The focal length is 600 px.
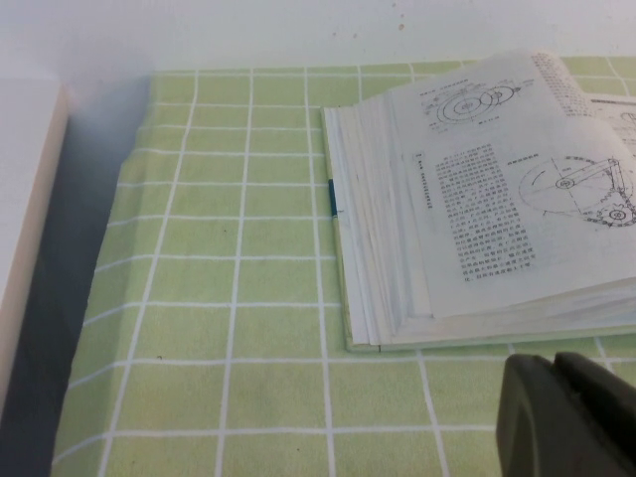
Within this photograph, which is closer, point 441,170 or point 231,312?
point 231,312

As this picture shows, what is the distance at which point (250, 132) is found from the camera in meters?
0.505

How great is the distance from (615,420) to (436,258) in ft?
0.944

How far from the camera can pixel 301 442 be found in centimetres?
29.3

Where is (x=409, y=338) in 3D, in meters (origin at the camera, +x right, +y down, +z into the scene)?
(0.054, 0.051, 0.336)

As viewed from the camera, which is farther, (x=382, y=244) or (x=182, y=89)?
(x=182, y=89)

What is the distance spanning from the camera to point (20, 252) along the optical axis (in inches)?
14.63

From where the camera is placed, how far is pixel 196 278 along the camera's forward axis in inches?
14.64

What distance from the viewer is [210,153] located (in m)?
0.478

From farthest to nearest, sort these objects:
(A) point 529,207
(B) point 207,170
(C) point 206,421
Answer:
(B) point 207,170
(A) point 529,207
(C) point 206,421

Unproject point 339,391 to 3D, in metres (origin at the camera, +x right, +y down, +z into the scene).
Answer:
(0.013, 0.075, 0.314)

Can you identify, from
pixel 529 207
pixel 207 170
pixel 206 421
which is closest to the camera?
pixel 206 421

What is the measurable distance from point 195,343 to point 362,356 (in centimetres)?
9.2

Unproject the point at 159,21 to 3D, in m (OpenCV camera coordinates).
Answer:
(-0.138, -0.202, 0.542)

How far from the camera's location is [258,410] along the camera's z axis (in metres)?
0.304

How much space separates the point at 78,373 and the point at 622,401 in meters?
0.299

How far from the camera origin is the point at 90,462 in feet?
0.927

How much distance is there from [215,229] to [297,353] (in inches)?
4.78

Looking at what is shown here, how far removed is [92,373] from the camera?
326 mm

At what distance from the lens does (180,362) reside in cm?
31.9

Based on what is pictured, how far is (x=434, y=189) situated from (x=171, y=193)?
0.189 meters

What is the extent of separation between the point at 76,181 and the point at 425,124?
380mm

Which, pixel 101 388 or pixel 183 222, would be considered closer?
pixel 101 388
